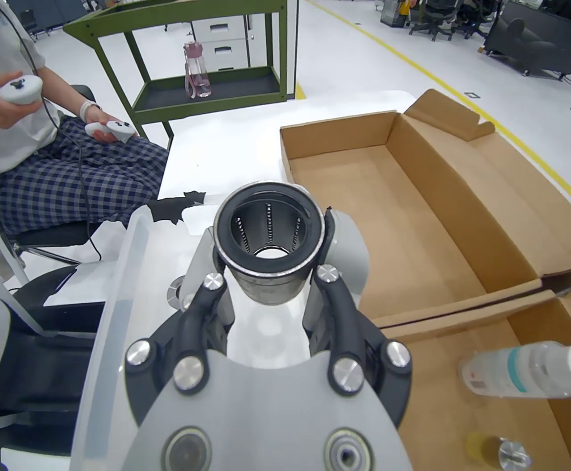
(1) The surface at (428, 340) vs the surface at (253, 174): is the first one farther from the camera? Write 1 for yes and 0 for no.
Solution: 0
(2) Find the depth of the surface at (229, 123). Roughly is fine.
Solution: 50 centimetres
(3) What's the spatial distance between the surface at (212, 84) and the surface at (337, 24)? Roughly is fine.
Solution: 362 centimetres
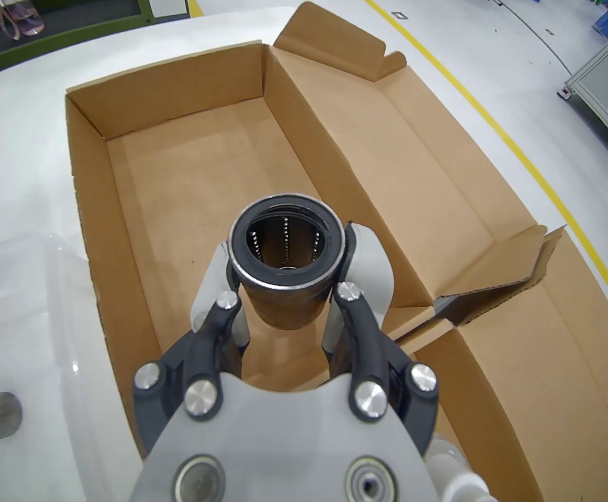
(4) The surface at (460, 73) vs the surface at (209, 155): is the first one farther from the camera? Write 1 for yes and 0 for no.
Solution: 1
(5) Find the depth of the surface at (81, 411). Roughly is fine.
Solution: 17 centimetres
(6) What's the spatial distance between the surface at (81, 411) and the surface at (394, 265)? Roughly is fine.
Solution: 29 centimetres
